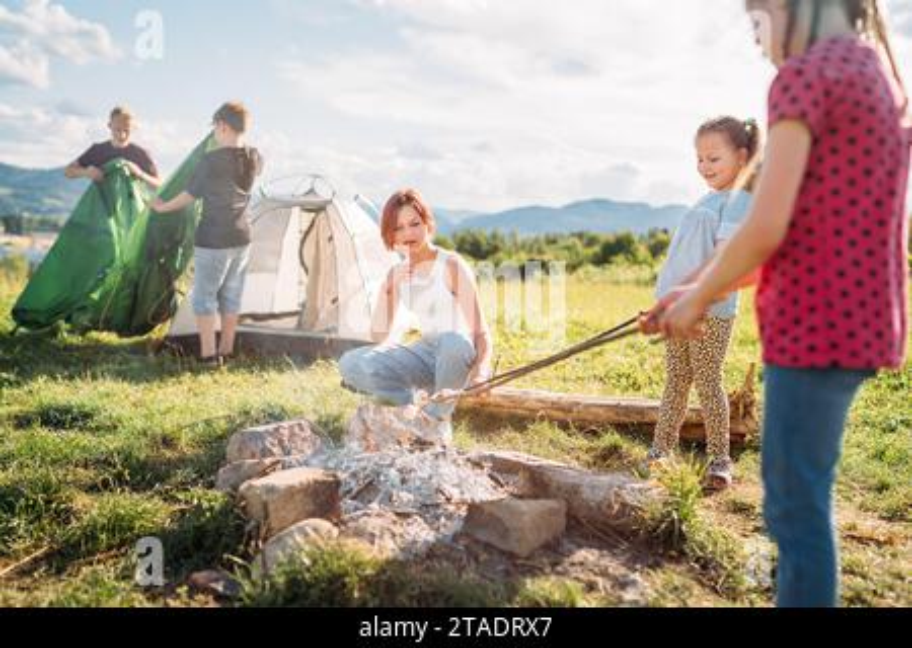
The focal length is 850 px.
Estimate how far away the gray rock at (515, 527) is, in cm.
322.5
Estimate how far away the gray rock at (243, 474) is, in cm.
384.6
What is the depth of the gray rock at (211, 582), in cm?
307.4
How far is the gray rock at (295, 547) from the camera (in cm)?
302.1
